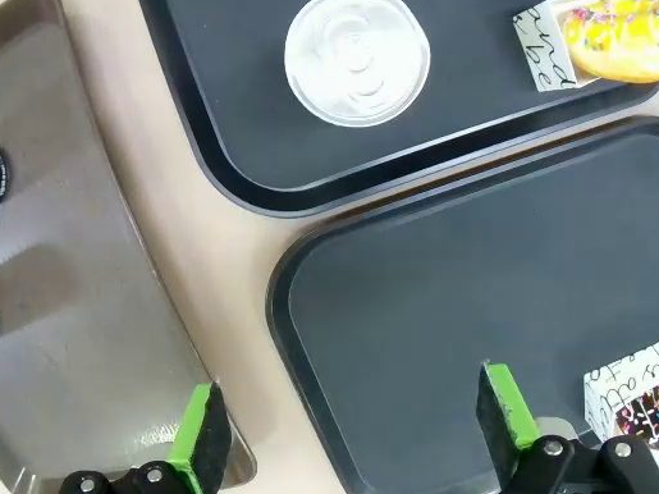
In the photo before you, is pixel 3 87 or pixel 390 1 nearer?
pixel 390 1

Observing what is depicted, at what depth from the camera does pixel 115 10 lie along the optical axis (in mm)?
251

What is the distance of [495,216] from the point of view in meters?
0.29

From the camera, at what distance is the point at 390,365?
320 mm

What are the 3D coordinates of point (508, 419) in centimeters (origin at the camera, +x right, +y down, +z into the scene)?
(4.4, 4.2, 10.2)

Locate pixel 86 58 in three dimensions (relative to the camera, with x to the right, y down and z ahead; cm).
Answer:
(-16.0, -12.5, 25.9)

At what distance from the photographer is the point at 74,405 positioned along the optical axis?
330 mm

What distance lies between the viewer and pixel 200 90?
26.5 cm

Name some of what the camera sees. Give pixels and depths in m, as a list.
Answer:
- drink can [357,56]: 0.156 m
- sleeved donut [636,37]: 0.178 m

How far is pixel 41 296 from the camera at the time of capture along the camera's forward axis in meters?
0.30

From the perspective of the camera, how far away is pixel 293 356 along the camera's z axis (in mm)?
308

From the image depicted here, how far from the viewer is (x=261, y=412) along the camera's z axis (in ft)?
1.09

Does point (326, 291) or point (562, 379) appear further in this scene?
point (562, 379)

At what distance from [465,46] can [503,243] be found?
0.13 metres

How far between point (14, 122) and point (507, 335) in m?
0.39

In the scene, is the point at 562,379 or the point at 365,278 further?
the point at 562,379

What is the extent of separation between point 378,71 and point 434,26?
130 mm

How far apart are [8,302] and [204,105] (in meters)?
0.22
